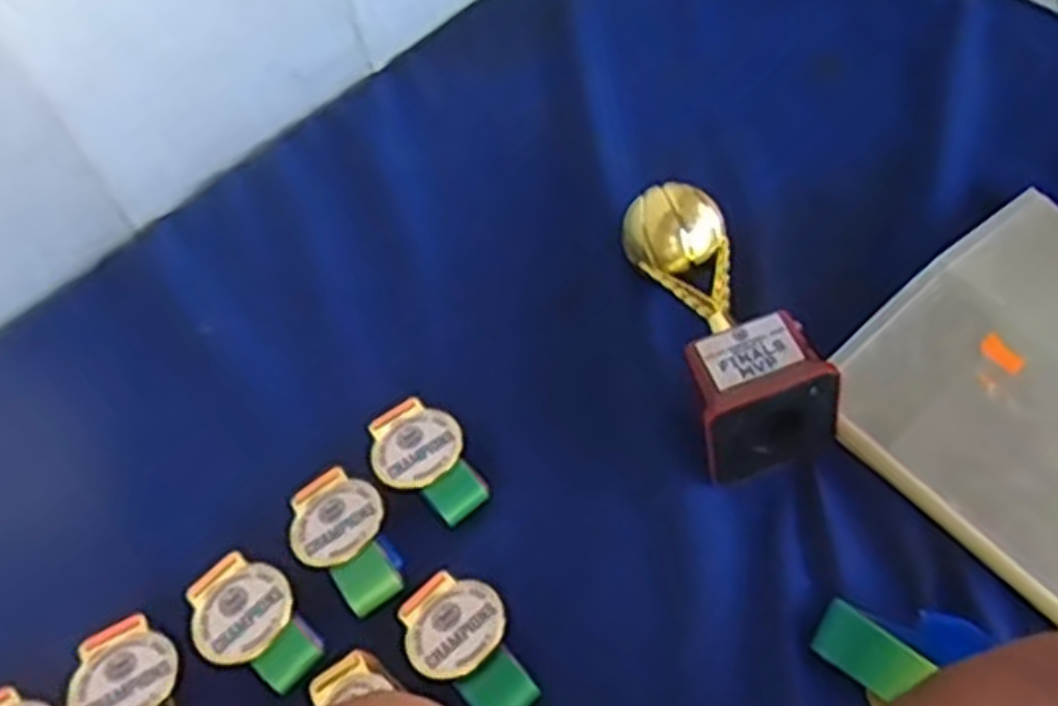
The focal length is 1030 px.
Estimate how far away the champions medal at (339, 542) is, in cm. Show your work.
Opposite edges: (308, 484), (392, 599)
True size ≈ 7.4 cm
Size in the image = sqrt((392 - 308)^2 + (599 - 484)^2) = 142 px
Depth = focal length * true size / size in the image = 1030 * 7.4 / 142 = 53.7 cm
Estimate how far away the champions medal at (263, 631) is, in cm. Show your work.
Opposite edges: (203, 574), (301, 681)
True size ≈ 7.2 cm
Size in the image = sqrt((301 - 203)^2 + (681 - 574)^2) = 145 px
Depth = focal length * true size / size in the image = 1030 * 7.2 / 145 = 51.1 cm
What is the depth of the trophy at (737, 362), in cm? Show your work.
Opposite edges: (672, 180), (781, 464)
True size ≈ 17.2 cm
Size in the image = sqrt((781 - 672)^2 + (464 - 180)^2) = 304 px
Depth = focal length * true size / size in the image = 1030 * 17.2 / 304 = 58.3 cm
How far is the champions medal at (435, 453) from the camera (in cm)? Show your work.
Opposite edges: (385, 412), (470, 515)
True size ≈ 7.3 cm
Size in the image = sqrt((470 - 385)^2 + (515 - 412)^2) = 134 px
Depth = focal length * true size / size in the image = 1030 * 7.3 / 134 = 56.1 cm
